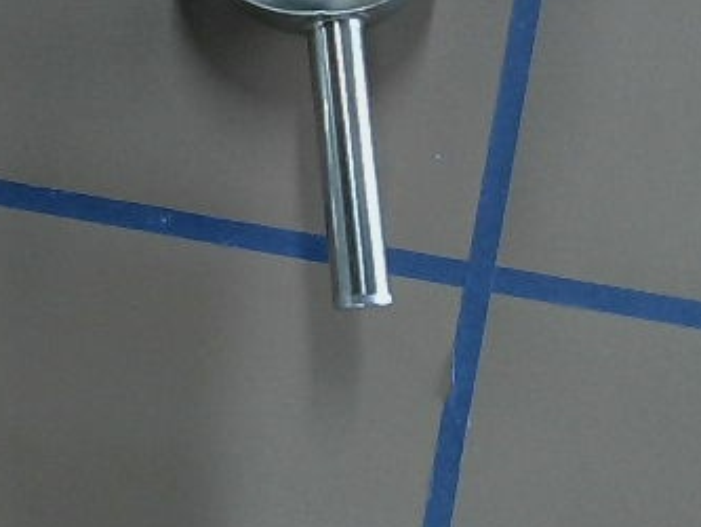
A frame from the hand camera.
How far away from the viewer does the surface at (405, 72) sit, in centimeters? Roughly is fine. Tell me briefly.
The range from the camera to the surface at (405, 72) is 36 cm.
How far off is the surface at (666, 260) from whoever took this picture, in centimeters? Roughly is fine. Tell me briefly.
In camera coordinates, the surface at (666, 260) has a depth of 37 cm.
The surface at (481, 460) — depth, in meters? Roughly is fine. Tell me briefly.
The camera sees the surface at (481, 460) at a depth of 0.37 m.
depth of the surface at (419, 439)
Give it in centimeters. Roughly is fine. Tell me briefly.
From the lens, the surface at (419, 439) is about 37 cm away.
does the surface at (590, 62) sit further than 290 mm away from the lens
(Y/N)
Y
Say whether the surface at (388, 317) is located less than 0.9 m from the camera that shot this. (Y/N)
Y
